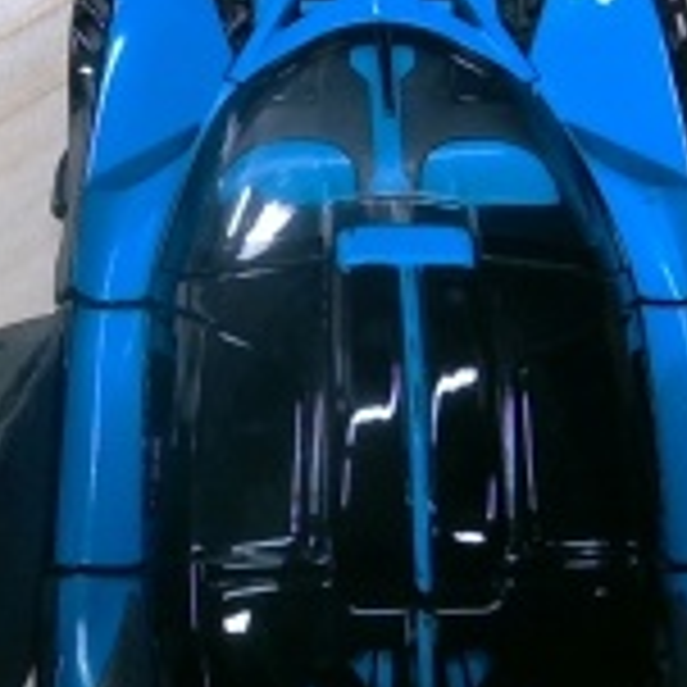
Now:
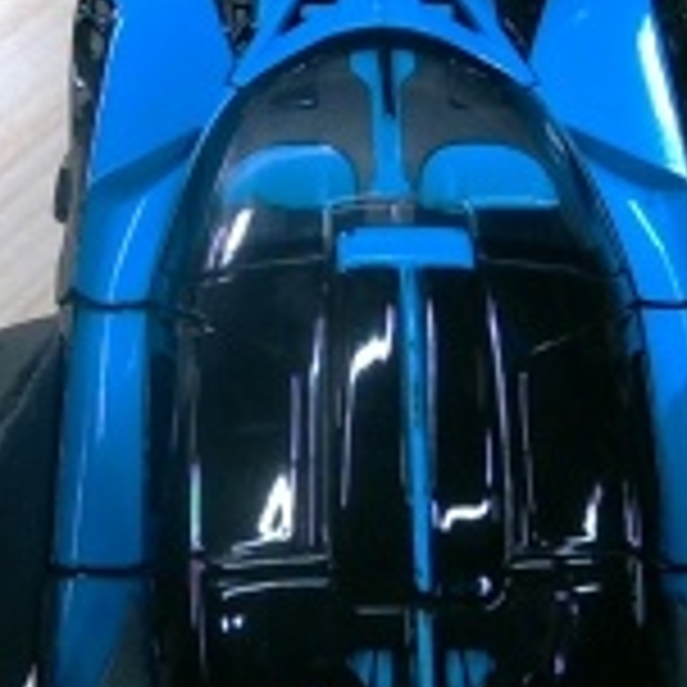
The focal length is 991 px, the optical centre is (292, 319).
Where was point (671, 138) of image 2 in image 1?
moved
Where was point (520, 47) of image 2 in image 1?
moved
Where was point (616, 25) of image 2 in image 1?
moved
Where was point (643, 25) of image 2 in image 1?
moved
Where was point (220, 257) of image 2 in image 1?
moved
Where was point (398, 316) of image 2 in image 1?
moved
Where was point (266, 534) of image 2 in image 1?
moved
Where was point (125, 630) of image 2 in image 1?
on the gripper
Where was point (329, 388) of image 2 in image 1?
moved
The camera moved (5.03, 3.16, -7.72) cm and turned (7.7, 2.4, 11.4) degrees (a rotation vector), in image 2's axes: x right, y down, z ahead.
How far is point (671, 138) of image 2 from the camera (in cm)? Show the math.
Match in image 1: it moved, so can't triangulate
Estimated depth: about 8.9 cm
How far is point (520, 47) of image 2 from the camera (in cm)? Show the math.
Match in image 1: it moved, so can't triangulate
Estimated depth: about 9.6 cm
